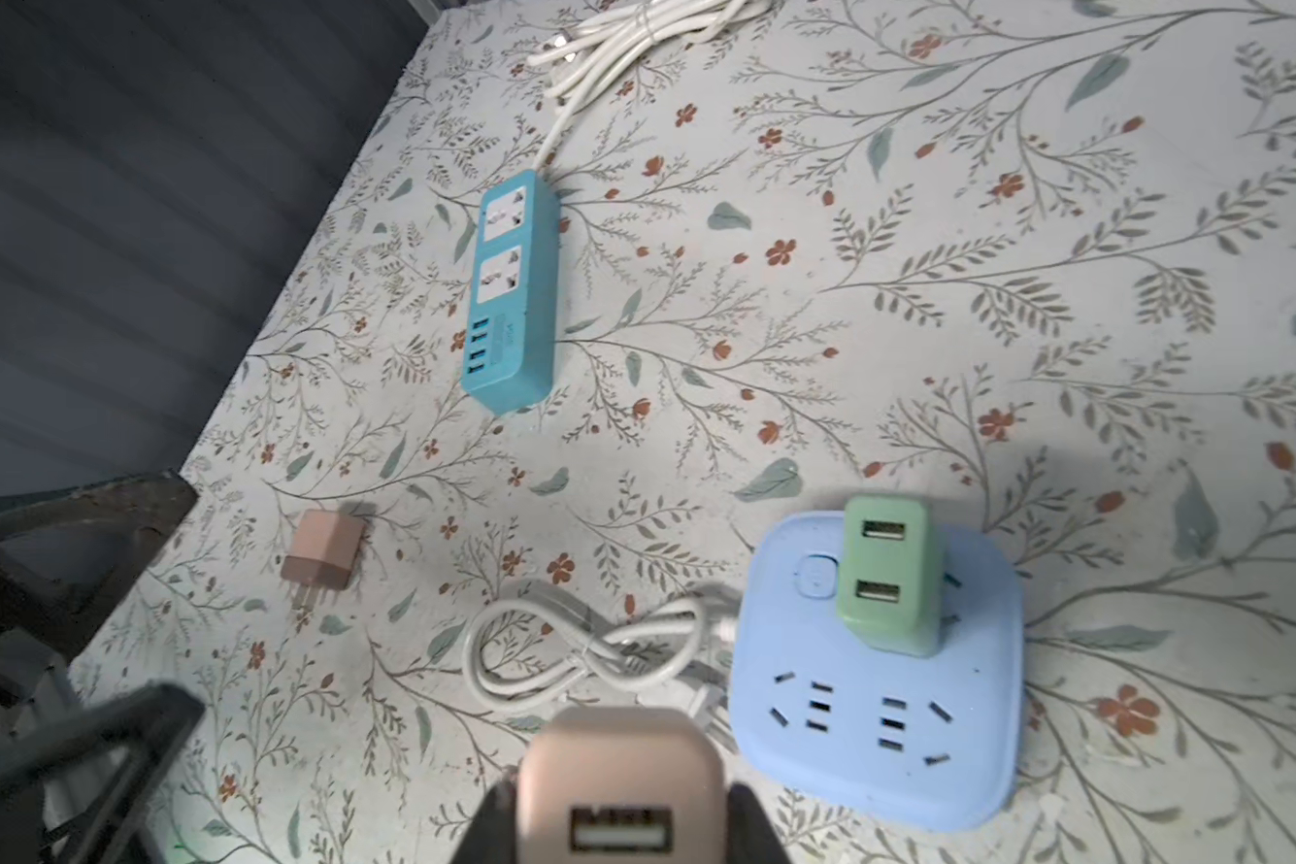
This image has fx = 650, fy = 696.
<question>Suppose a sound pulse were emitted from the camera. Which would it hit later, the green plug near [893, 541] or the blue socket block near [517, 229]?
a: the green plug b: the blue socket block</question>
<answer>b</answer>
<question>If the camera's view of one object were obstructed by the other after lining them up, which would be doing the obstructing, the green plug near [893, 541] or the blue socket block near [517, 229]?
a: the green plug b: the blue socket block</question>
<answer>a</answer>
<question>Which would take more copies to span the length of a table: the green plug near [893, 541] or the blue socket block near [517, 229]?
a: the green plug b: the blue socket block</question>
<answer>a</answer>
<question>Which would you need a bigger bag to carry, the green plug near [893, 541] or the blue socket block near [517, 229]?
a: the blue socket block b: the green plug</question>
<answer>a</answer>
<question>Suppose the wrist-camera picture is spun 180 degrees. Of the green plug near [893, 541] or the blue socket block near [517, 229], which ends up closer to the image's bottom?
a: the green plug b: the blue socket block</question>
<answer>b</answer>
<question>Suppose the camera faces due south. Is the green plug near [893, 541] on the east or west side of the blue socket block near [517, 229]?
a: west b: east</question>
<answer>a</answer>
